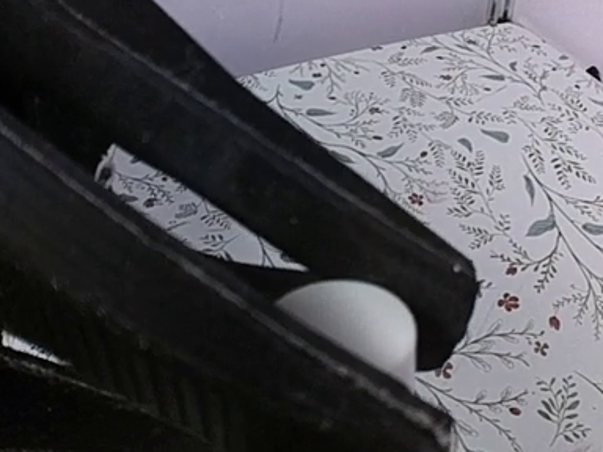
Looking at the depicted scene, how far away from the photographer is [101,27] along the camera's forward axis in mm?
51

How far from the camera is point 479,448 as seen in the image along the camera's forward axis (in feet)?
1.011

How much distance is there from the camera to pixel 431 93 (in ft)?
1.890

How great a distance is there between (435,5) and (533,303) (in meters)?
0.514

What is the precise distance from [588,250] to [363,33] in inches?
17.62

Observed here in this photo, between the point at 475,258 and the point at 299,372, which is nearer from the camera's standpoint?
the point at 299,372

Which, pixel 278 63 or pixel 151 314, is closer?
pixel 151 314

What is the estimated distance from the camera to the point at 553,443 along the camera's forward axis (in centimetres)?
30.3

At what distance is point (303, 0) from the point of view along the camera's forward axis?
646mm

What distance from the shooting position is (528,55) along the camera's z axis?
0.635m

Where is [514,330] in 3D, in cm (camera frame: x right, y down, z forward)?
(15.4, 7.8, 36.5)

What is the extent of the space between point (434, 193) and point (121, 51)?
1.436 ft

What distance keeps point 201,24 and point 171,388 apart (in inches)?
25.26

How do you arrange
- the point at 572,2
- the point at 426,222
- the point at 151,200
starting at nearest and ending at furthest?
the point at 426,222
the point at 151,200
the point at 572,2

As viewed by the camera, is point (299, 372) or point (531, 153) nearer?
point (299, 372)

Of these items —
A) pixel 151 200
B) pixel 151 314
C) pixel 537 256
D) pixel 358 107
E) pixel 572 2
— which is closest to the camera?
pixel 151 314

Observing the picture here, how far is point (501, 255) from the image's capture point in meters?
0.413

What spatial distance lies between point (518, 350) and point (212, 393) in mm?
359

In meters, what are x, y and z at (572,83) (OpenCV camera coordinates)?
(0.333, -0.174, 0.585)

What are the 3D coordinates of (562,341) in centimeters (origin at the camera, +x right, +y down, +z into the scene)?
(19.0, 8.7, 35.4)

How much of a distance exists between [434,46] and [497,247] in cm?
34.3

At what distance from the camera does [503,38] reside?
666mm

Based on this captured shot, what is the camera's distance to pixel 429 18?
2.396 feet
